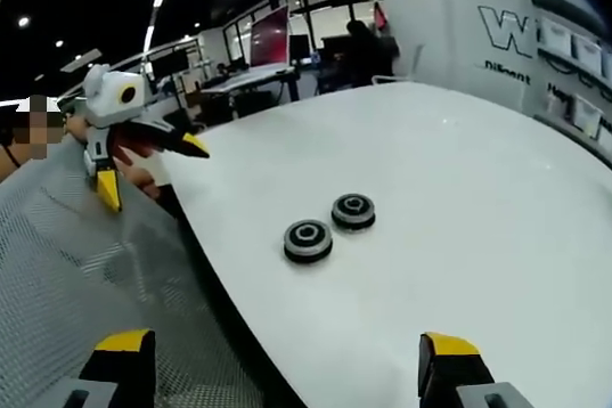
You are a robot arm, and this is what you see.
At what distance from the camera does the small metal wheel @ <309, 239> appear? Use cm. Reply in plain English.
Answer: The camera is separated from the small metal wheel @ <309, 239> by 20.0 centimetres.
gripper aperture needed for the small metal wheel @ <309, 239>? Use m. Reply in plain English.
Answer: The small metal wheel @ <309, 239> is approximately 0.041 metres in width.
